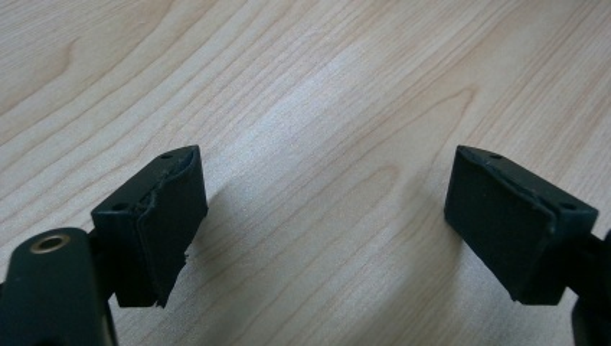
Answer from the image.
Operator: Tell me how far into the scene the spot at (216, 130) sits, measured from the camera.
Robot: I'd say 11.7 centimetres.
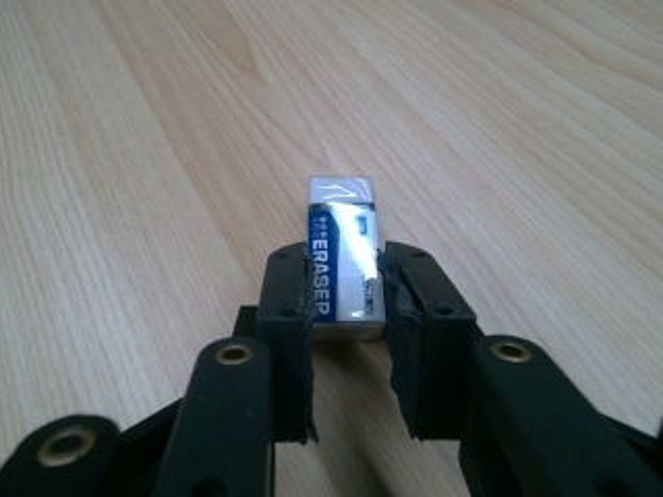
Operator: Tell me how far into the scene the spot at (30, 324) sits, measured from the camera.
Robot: I'd say 11.1 centimetres.
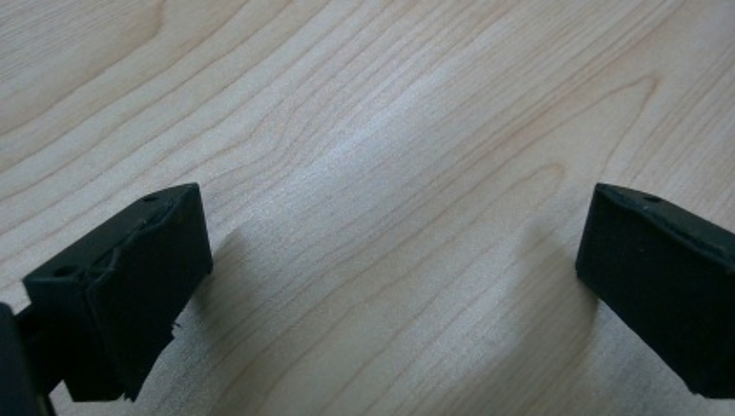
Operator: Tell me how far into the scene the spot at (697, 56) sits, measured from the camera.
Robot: I'd say 12.4 centimetres.
